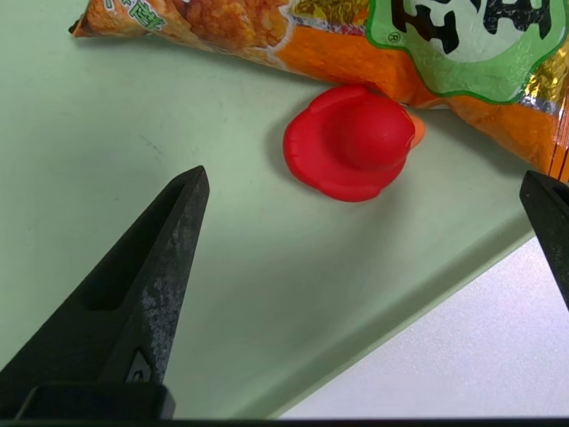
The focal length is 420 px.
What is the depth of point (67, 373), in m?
0.062
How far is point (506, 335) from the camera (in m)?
0.187
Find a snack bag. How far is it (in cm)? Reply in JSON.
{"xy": [331, 55], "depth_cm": 15.1}
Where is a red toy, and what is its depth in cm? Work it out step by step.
Position in the image: (344, 145)
Edge pixels: (300, 112), (399, 173)
Size in the image = √((399 - 300)² + (173 - 112)²) = 116 px
Real size ≈ 4.5 cm
Distance = focal length × real size / size in the image = 420 × 4.5 / 116 = 16.3 cm
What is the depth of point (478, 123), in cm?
15.9
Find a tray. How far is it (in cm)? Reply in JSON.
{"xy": [45, 152], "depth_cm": 18.1}
